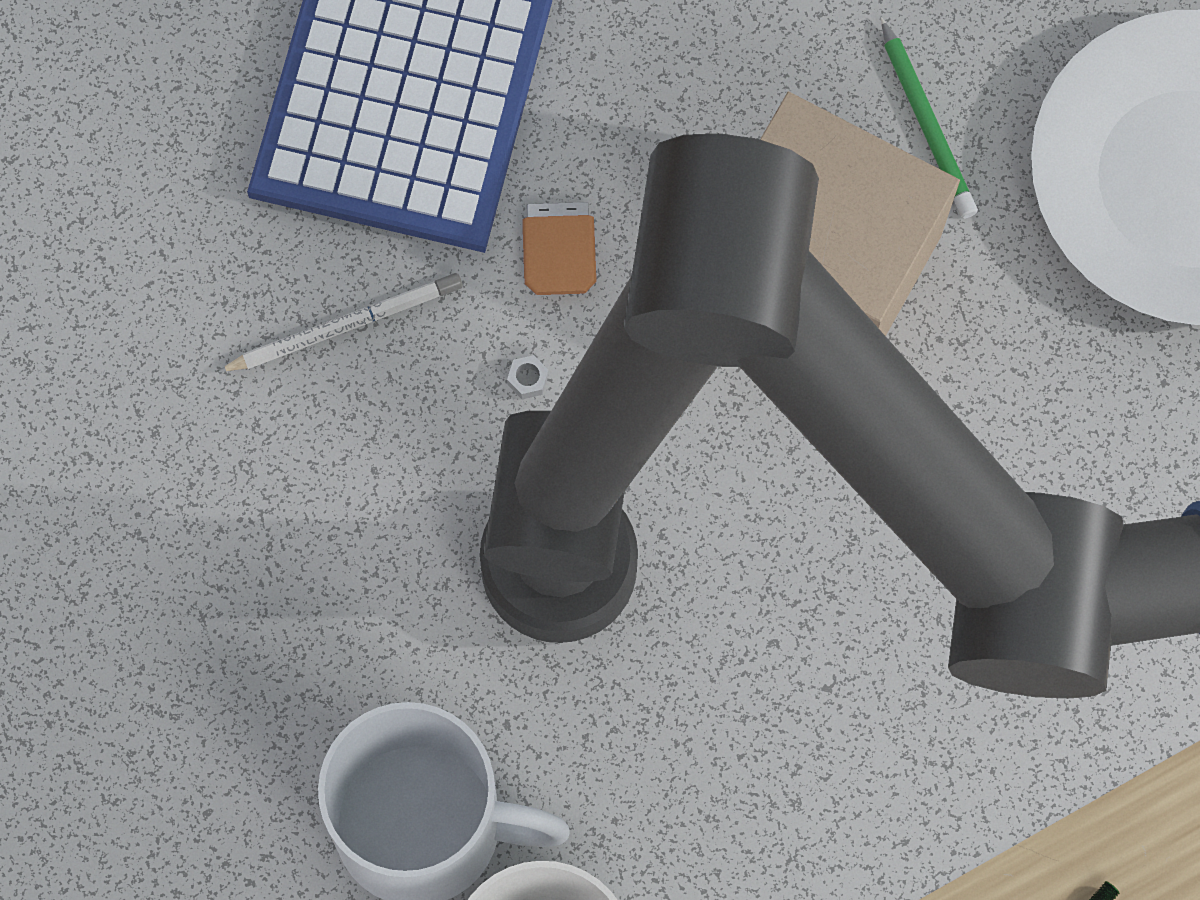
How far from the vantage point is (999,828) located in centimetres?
159.5

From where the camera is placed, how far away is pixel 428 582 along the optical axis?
1627 millimetres

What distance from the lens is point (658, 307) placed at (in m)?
1.10

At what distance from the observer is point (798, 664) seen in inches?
63.65

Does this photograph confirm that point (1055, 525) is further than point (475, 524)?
No

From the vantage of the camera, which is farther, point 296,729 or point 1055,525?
point 296,729

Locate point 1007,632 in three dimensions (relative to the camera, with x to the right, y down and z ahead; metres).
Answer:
(0.154, 0.069, 1.192)

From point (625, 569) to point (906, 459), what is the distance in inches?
17.75

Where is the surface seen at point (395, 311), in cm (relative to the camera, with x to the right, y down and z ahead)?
(-10.8, -7.3, 166.1)

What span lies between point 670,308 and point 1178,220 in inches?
25.73

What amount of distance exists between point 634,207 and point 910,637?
27.4cm

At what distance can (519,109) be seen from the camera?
1.69 meters

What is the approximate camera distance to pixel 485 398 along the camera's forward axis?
65.12 inches

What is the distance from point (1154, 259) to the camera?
5.491ft

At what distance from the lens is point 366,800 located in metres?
1.59

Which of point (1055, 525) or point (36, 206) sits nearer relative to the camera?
point (1055, 525)

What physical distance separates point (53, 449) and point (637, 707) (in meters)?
0.33
